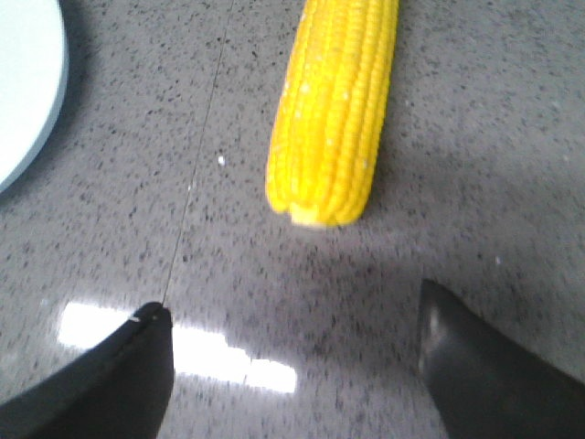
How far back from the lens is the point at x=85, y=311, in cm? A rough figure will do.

24cm

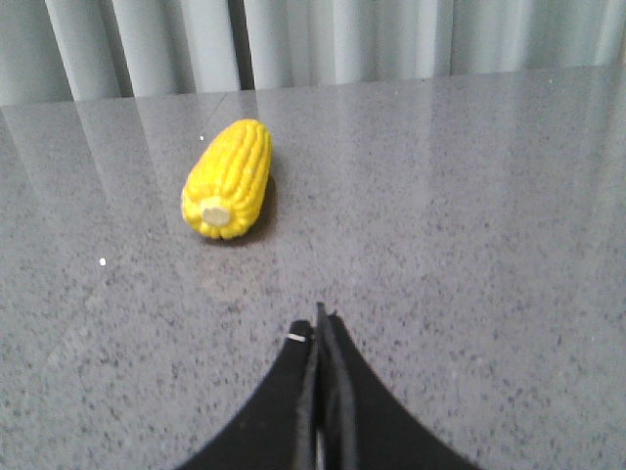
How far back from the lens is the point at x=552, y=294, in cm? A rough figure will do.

24cm

